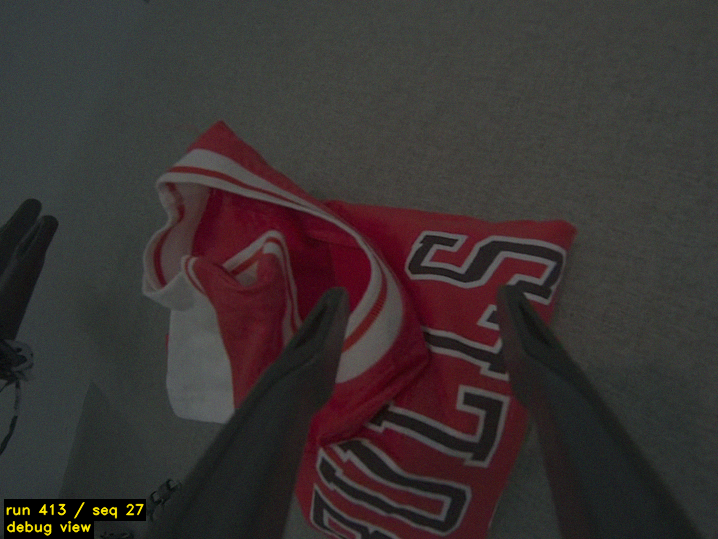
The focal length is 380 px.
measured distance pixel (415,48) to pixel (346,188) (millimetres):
95
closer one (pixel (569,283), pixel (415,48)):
pixel (569,283)
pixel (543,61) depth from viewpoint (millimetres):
173
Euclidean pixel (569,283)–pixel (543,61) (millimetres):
113
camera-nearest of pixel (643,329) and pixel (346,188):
pixel (643,329)
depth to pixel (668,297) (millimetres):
125
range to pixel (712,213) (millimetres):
122
